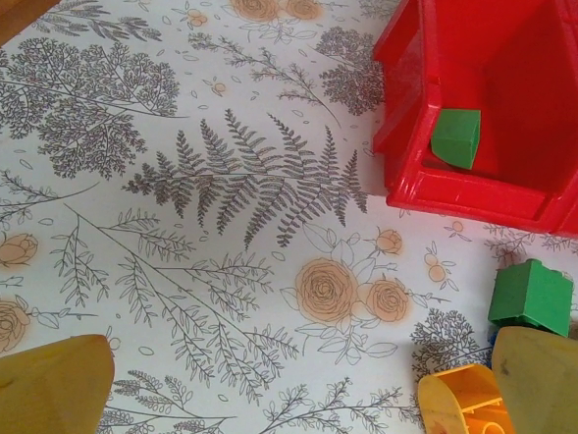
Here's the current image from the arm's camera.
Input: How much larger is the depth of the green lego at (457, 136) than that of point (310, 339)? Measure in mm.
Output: Roughly 45 mm.
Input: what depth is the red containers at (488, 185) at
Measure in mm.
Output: Roughly 237 mm.
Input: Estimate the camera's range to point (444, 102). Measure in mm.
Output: Roughly 315 mm.
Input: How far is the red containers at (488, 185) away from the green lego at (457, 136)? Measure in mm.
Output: Roughly 50 mm.
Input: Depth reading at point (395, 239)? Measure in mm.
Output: Roughly 262 mm.
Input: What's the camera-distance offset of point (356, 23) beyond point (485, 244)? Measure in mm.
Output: Roughly 55 mm.
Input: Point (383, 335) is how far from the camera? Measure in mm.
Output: Roughly 235 mm.
